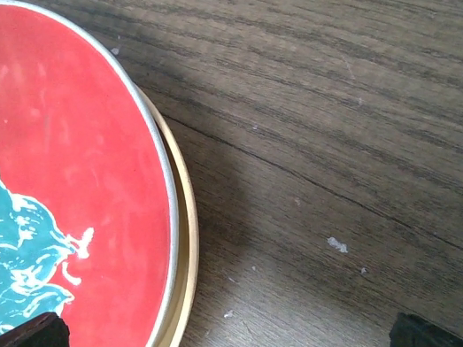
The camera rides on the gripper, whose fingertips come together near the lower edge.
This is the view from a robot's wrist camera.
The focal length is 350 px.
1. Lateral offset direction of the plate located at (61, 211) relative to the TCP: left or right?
From what I can see, left.
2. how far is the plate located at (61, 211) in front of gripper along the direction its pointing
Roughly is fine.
Still 0.08 meters.
